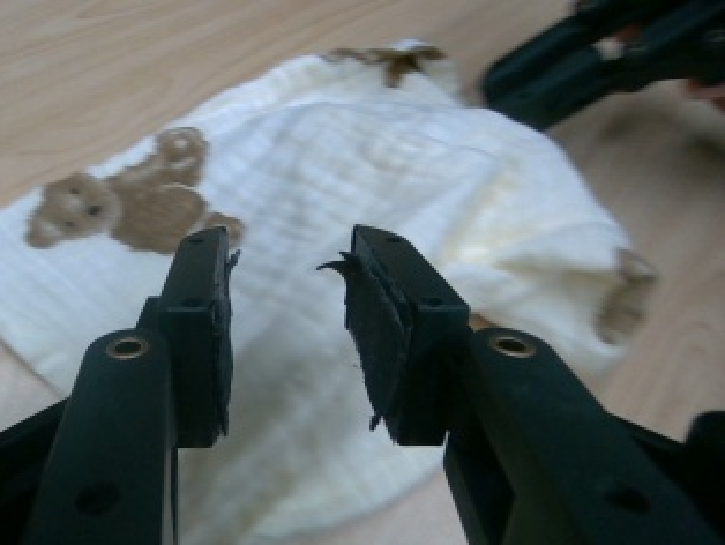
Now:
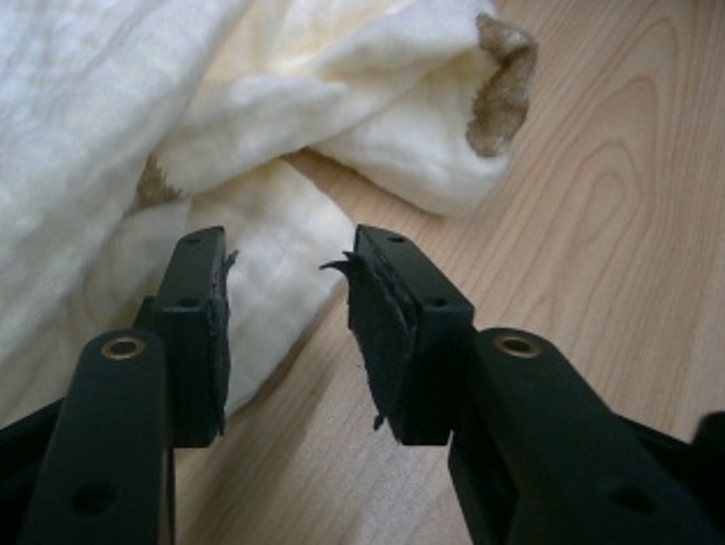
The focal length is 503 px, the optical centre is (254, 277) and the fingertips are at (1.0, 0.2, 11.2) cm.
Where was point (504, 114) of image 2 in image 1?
[625, 316]
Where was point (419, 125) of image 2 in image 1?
[556, 310]
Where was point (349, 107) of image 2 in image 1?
[510, 289]
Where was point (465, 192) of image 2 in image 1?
[586, 364]
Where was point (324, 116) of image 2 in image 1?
[493, 293]
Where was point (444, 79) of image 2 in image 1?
[579, 280]
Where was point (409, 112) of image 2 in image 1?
[551, 299]
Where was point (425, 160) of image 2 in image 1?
[558, 335]
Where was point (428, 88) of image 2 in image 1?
[567, 285]
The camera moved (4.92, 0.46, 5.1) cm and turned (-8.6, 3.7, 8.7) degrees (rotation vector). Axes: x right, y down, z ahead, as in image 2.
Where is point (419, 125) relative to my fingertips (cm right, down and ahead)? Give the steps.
In image 1: (556, 310)
Lens distortion: small
Without the rotation = (556, 310) rotated by (8.6, -3.7, -8.7) degrees = (511, 192)
Disparity in x = 511 − 419 = 92 px
Pixels from centre = 511 − 254 = 257 px
Depth = (focal length × move right − pixels from centre × move ahead) / disparity = (503 × 4.92 − 257 × 5.1) / 92 = (2474.76 − 1310.7) / 92 = 1164.06 / 92 = 12.7 cm
Right of the camera = (x − centre x) × depth / focal length = (419 − 254) × 12.7 / 503 = 4.2 cm
Down from the camera = (y − centre y) × depth / focal length = (125 − 277) × 12.7 / 503 = -3.8 cm
Offset = (right, down, depth) − fingertips = (4.2, -3.8, 12.7) − (1.0, 0.2, 11.2) = (3.2, -4.0, 1.5) cm
Between the fingers? no
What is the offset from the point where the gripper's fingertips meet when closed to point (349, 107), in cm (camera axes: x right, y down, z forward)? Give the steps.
In image 1: (510, 289)
Lens distortion: small
Without the rotation = (510, 289) rotated by (8.6, -3.7, -8.7) degrees = (467, 178)
Disparity in x = 467 − 349 = 118 px
Pixels from centre = 467 − 254 = 213 px
Depth = (focal length × move right − pixels from centre × move ahead) / disparity = (503 × 4.92 − 213 × 5.1) / 118 = (2474.76 − 1086.3) / 118 = 1388.46 / 118 = 11.8 cm
Right of the camera = (x − centre x) × depth / focal length = (349 − 254) × 11.8 / 503 = 2.2 cm
Down from the camera = (y − centre y) × depth / focal length = (107 − 277) × 11.8 / 503 = -4.0 cm
Offset = (right, down, depth) − fingertips = (2.2, -4.0, 11.8) − (1.0, 0.2, 11.2) = (1.2, -4.2, 0.6) cm
Between the fingers? no
